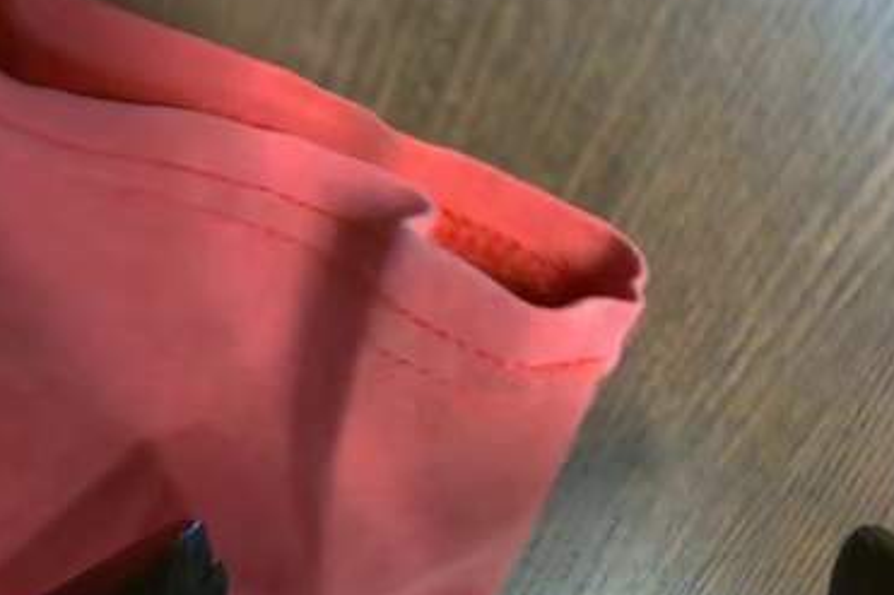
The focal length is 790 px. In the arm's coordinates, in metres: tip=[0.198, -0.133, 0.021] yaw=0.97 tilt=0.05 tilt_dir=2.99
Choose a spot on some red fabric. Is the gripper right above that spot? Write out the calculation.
Red fabric: pixel (153, 302)
Going straight down, the gripper lands at: (525, 460)
Offset right in the picture: about -0.057 m
Offset up in the picture: about 0.021 m
Picture right, in the arm's axes = (cos(yaw), sin(yaw)) = (cos(0.97), sin(0.97)) = (0.565, 0.825)
Picture up, in the arm's axes = (-sin(yaw), cos(yaw)) = (-0.825, 0.565)
Move = offset right * picture right + offset up * picture up = -0.057 * (0.565, 0.825) + 0.021 * (-0.825, 0.565) = (-0.050, -0.035) m
Target = tip + move = (0.198, -0.133) + (-0.050, -0.035) = (0.148, -0.168) m
Distance to move = sqrt((-0.050)^2 + (-0.035)^2) = 0.061 m
Lined up (within 0.02 m)? 0.061 >= 0.02, so no
